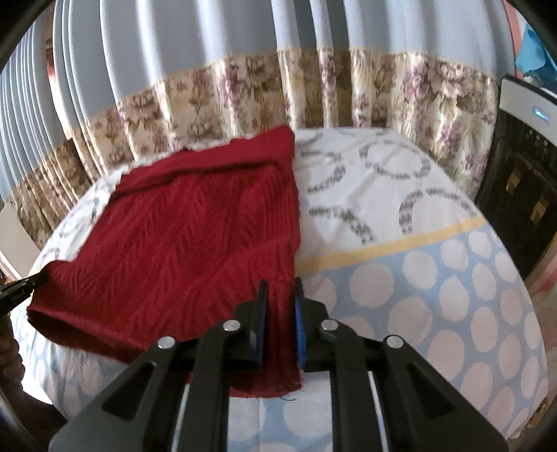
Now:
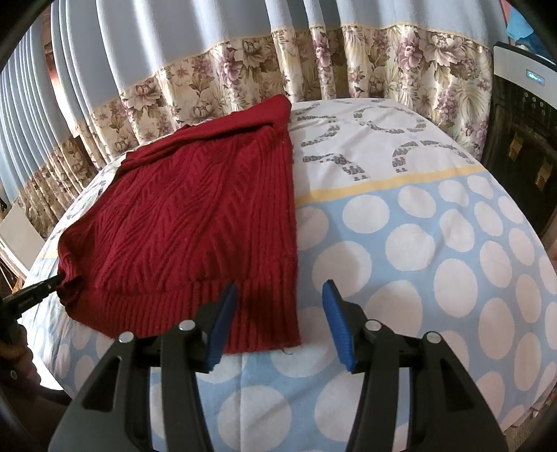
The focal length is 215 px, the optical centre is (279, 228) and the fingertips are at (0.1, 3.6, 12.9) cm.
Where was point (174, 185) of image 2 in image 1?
[174, 229]
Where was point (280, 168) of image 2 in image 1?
[287, 225]
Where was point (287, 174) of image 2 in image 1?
[294, 233]
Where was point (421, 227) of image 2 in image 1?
[422, 299]
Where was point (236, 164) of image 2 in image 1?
[241, 213]
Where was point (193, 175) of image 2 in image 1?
[194, 220]
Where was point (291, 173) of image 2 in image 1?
[299, 231]
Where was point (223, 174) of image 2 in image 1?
[227, 227]
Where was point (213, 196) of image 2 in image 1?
[218, 253]
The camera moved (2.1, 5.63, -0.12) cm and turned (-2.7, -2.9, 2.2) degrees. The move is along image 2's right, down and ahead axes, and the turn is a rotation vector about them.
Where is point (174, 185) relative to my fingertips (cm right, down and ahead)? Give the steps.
Match in image 1: (174, 229)
Lens distortion: too large to triangulate
Estimated depth: about 27.1 cm
Right of the camera: about -14.6 cm
Down from the camera: about -5.9 cm
Offset = (right, down, depth) - fingertips = (-14.6, -5.9, 27.1) - (0.1, 3.6, 12.9) = (-14.7, -9.5, 14.2) cm
Would the fingertips close on that exact spot? no
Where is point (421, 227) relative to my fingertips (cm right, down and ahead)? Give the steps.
Match in image 1: (422, 299)
Lens distortion: too large to triangulate
Estimated depth: about 16.3 cm
Right of the camera: about 12.9 cm
Down from the camera: about 0.0 cm
Offset = (right, down, depth) - fingertips = (12.9, 0.0, 16.3) - (0.1, 3.6, 12.9) = (12.8, -3.6, 3.4) cm
Would the fingertips close on that exact spot? no
